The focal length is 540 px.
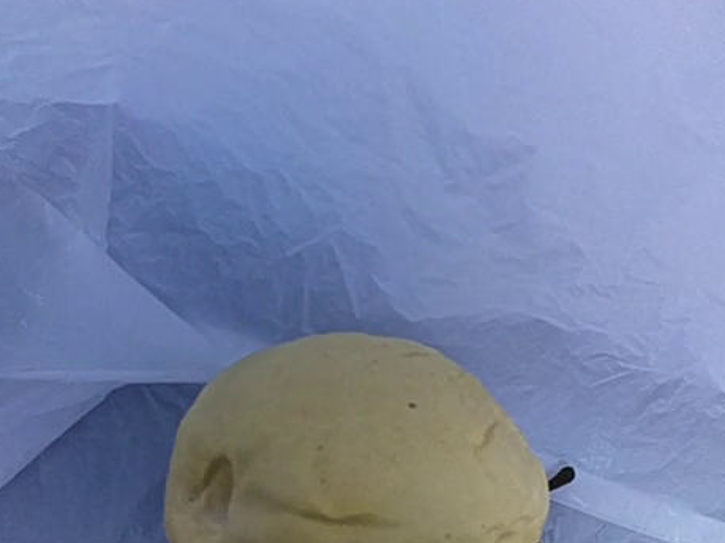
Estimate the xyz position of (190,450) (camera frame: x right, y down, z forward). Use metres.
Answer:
(-0.030, 0.031, 0.086)

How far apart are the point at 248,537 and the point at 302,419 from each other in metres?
0.02

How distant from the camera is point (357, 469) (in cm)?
7.2

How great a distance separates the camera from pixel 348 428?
0.253 ft

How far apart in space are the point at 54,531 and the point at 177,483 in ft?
0.24

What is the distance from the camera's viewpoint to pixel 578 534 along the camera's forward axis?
135 millimetres

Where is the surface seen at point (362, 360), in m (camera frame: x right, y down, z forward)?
(0.000, 0.015, 0.091)

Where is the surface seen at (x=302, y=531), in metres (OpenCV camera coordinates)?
(-0.008, 0.036, 0.068)

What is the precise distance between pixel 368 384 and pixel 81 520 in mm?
101

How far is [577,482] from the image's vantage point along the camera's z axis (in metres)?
0.14

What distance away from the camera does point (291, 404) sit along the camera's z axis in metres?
0.08

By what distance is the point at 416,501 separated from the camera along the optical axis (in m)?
0.07

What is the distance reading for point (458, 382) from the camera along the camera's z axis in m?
0.09

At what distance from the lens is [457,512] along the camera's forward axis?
2.90 inches

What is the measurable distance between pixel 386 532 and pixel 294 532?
13 mm

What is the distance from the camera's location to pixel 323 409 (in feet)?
0.26
